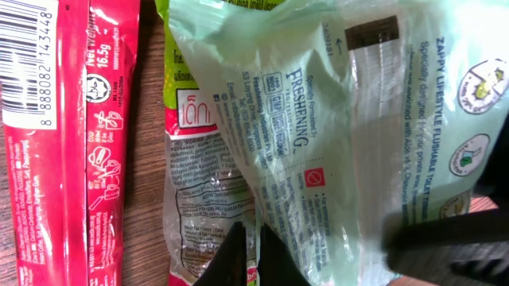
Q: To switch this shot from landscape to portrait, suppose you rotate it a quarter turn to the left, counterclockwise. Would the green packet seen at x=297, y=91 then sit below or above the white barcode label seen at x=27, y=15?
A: above
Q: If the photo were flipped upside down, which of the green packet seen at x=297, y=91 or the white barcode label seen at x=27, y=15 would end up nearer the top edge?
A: the green packet
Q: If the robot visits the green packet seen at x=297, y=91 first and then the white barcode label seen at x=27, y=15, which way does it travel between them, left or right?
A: left
